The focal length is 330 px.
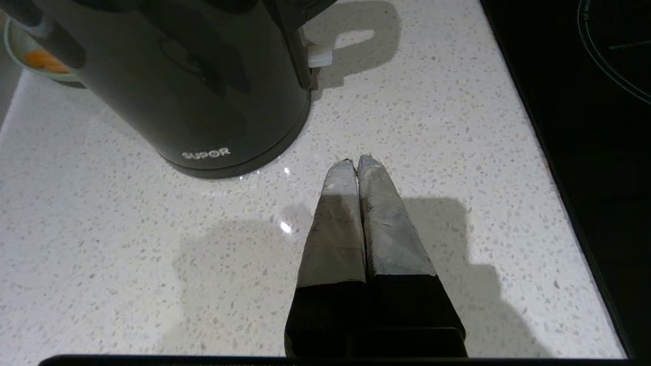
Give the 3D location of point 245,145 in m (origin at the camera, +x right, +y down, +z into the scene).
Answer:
(-0.055, -0.029, 0.225)

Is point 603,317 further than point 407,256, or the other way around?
point 603,317

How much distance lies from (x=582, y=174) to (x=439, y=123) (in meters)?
0.10

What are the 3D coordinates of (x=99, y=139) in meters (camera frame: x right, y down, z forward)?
(-0.192, -0.042, 0.279)

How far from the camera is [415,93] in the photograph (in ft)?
0.87

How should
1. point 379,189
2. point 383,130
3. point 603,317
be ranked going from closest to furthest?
point 379,189 < point 603,317 < point 383,130

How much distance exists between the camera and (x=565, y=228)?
0.695 feet

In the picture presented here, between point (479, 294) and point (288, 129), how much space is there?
16.8 cm

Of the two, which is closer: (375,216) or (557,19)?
(375,216)

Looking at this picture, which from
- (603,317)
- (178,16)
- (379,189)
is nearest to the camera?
(379,189)

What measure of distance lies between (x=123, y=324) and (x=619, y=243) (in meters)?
0.32

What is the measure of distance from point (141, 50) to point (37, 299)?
0.20 meters

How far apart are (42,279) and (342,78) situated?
27.1 centimetres

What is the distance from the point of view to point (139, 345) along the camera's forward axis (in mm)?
209

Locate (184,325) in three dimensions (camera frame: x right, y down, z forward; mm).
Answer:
(-91, 88, 211)

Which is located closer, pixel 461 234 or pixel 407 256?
pixel 407 256

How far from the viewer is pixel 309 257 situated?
8.6 centimetres

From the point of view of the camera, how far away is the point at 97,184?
261 millimetres

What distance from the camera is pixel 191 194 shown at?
249 millimetres

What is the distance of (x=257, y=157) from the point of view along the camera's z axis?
0.24 meters

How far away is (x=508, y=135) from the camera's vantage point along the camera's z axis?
24.2 cm

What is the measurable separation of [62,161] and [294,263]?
0.22 m

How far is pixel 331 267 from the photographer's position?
0.273 ft
